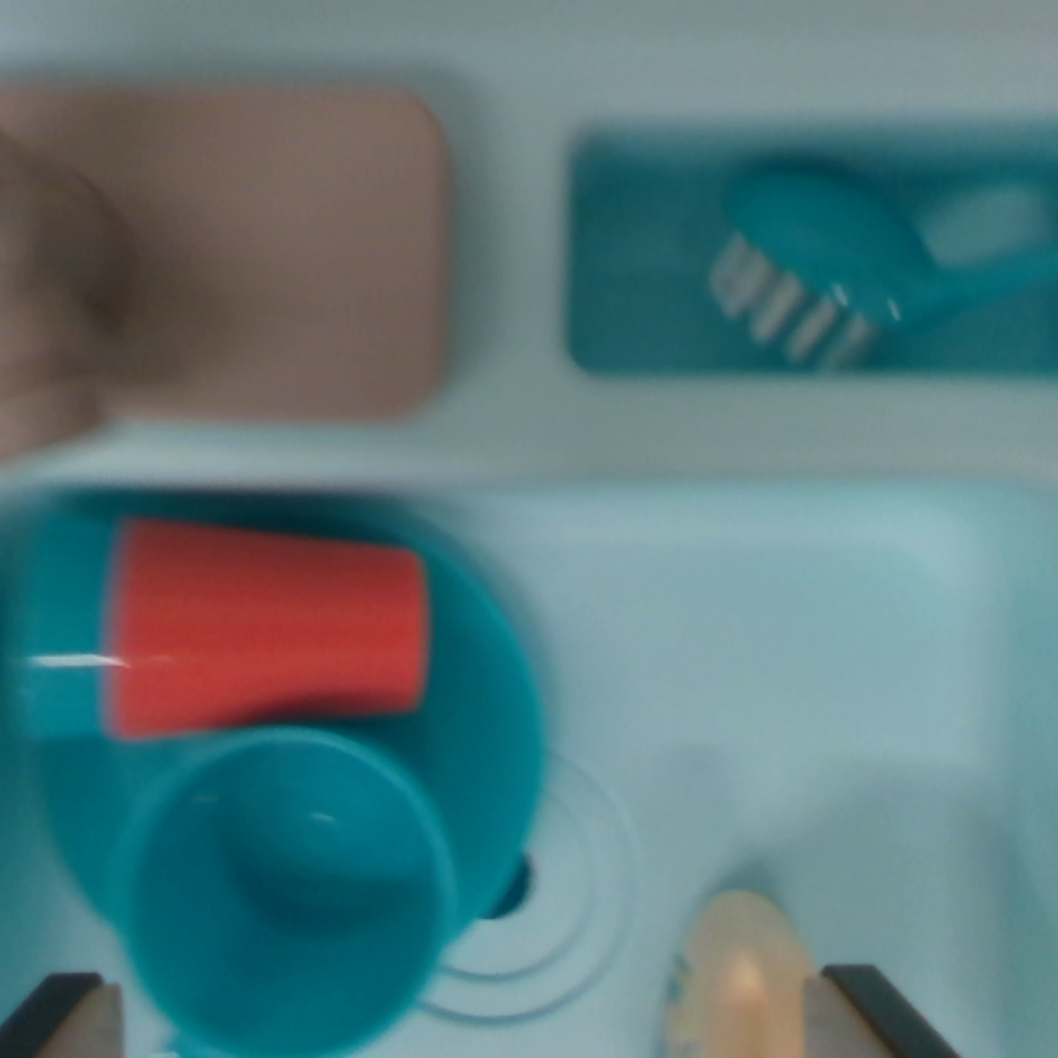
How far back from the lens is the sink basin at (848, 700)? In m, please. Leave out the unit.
0.278
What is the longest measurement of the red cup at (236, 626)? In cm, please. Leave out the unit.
5.5
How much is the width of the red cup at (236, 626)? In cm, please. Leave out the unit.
3.3
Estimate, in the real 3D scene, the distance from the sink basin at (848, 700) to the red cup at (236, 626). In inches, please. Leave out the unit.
4.9
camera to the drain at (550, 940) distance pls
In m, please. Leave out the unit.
0.283
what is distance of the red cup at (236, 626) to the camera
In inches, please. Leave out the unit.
9.3
